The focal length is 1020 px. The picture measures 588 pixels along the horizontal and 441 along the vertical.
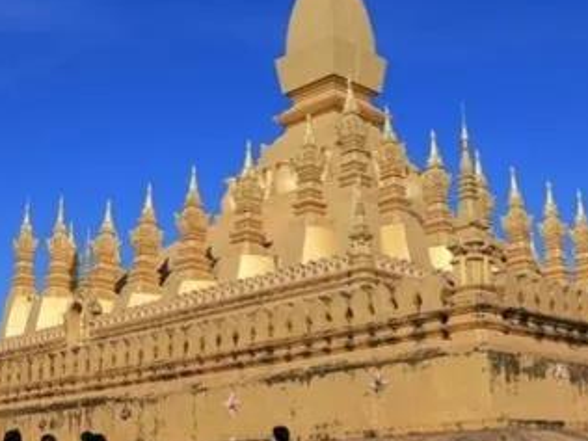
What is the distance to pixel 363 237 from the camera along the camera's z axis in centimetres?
2368

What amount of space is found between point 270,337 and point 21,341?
1813 centimetres

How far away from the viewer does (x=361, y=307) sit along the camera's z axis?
1553 centimetres

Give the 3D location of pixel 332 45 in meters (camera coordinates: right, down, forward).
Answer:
(1.32, -6.02, 34.96)

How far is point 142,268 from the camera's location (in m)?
32.1

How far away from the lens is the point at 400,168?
97.7 feet

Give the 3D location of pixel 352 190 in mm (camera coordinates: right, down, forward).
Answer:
(1660, -840, 28675)

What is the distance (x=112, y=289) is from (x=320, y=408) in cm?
1908

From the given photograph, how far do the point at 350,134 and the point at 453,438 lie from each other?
17.3m

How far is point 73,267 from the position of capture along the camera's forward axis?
36.7 m

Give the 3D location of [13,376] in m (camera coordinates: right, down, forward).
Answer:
(-6.07, 3.39, 22.76)

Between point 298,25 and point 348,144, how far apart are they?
30.0ft

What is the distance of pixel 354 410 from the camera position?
49.1 feet

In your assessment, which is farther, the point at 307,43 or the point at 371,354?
the point at 307,43

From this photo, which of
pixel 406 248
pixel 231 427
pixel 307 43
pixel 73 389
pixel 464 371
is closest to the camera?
pixel 464 371

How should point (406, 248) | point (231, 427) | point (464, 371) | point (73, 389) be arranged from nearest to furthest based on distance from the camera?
point (464, 371)
point (231, 427)
point (73, 389)
point (406, 248)

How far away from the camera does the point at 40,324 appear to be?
3553 centimetres

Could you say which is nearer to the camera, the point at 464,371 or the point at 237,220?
the point at 464,371

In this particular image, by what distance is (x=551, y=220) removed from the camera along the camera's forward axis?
3701cm

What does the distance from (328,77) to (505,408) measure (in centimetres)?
2287

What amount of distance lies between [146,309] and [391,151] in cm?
849

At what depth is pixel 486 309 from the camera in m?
13.9

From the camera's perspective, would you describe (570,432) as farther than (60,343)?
No
